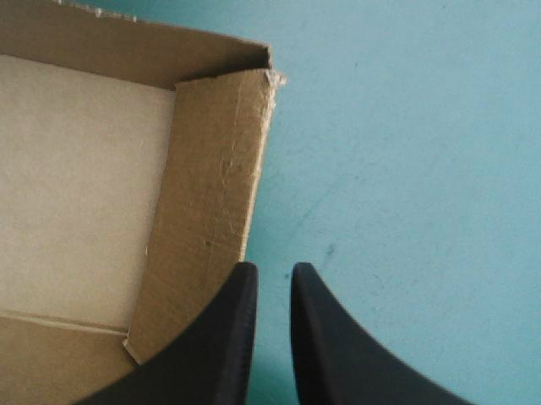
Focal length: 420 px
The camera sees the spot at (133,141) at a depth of 0.293 m.
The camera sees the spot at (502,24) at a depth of 0.334 m.
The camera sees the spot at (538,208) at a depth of 0.328 m.
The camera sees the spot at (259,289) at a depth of 0.300 m.
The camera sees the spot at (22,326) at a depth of 0.267 m.
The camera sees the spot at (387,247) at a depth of 0.313 m.
